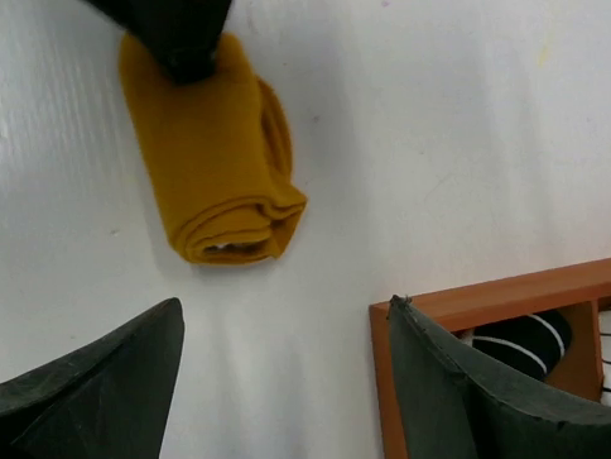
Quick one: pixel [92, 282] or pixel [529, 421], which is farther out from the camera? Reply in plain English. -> As for pixel [529, 421] and pixel [92, 282], the farther away is pixel [92, 282].
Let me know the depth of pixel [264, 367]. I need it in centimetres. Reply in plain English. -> The z-distance from the camera to pixel [264, 367] is 22.4 cm.
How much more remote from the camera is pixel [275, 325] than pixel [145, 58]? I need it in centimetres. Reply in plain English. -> Measured from the camera, pixel [275, 325] sits behind pixel [145, 58] by 4.4 cm.
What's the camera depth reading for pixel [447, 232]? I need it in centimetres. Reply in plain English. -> In camera coordinates, pixel [447, 232] has a depth of 25.4 cm.
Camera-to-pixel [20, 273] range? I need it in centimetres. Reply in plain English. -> The depth at pixel [20, 273] is 19.4 cm.
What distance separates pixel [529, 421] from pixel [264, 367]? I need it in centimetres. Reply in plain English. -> A straight line from pixel [529, 421] to pixel [264, 367] would be 17.5 cm long.
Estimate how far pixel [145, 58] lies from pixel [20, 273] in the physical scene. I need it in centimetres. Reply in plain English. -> As the crow flies, pixel [20, 273] to pixel [145, 58] is 9.7 cm.
